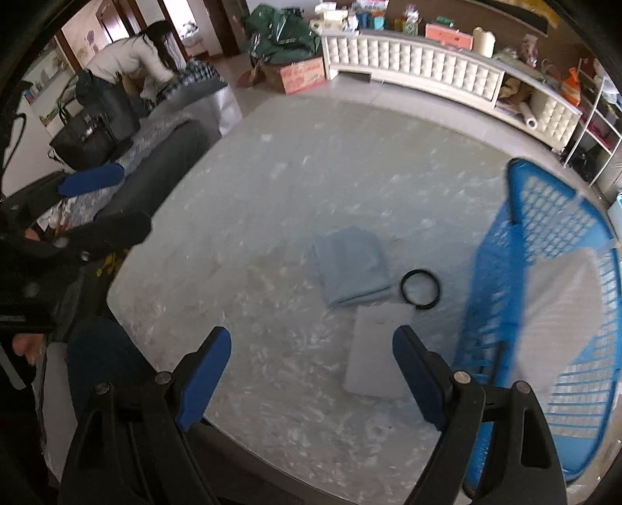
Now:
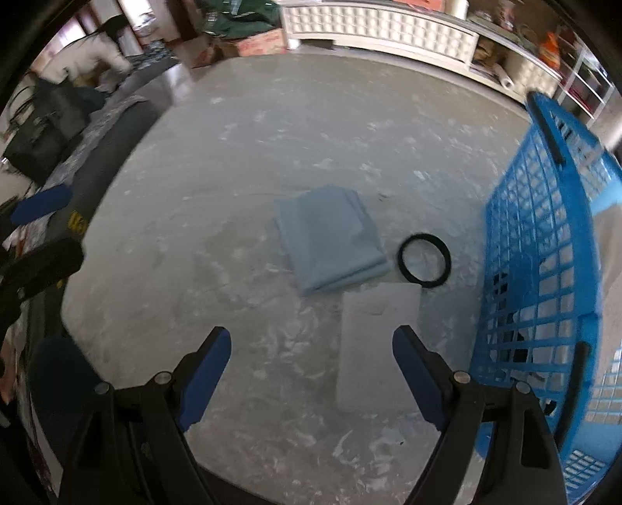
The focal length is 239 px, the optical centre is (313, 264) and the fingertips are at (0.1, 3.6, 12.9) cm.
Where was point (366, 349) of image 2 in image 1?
[370, 349]
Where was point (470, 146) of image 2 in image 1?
[473, 198]
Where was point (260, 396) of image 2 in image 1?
[286, 378]
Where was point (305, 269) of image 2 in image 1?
[333, 287]
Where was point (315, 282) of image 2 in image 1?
[339, 297]
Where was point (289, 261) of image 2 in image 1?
[322, 281]
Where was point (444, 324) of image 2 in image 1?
[431, 338]
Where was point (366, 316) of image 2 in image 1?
[373, 324]
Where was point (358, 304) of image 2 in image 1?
[368, 316]
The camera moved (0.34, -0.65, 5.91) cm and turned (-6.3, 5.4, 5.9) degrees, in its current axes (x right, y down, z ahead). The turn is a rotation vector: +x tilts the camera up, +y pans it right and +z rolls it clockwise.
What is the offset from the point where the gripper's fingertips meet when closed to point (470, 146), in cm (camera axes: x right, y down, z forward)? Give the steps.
Match in image 1: (473, 198)
Lens distortion: too large to triangulate
Depth ≈ 18.3 cm
Right of the camera ≈ 16.1 cm
Down from the camera ≈ -12.1 cm
Offset = (right, down, depth) − fingertips = (16.1, -12.1, 18.3) − (0.1, 3.6, 12.9) = (16.0, -15.7, 5.4) cm
Would the fingertips close on that exact spot? no
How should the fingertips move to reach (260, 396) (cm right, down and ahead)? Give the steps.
Match in image 1: (286, 378)
Lens distortion: too large to triangulate
Depth ≈ 13.7 cm
Right of the camera ≈ -3.4 cm
Down from the camera ≈ 8.6 cm
Offset = (right, down, depth) − fingertips = (-3.4, 8.6, 13.7) − (0.1, 3.6, 12.9) = (-3.5, 5.0, 0.8) cm
Would the fingertips close on that exact spot? no
